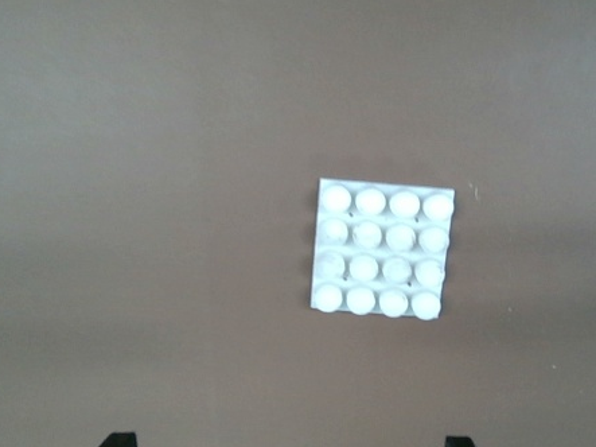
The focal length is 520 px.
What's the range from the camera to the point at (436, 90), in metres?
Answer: about 0.48 metres
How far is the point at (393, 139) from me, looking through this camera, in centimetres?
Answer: about 49 centimetres
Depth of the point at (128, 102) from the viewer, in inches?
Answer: about 20 inches
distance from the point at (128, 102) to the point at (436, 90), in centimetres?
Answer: about 28 centimetres
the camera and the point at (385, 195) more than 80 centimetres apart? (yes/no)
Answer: no
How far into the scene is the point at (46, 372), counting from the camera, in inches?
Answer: about 21 inches
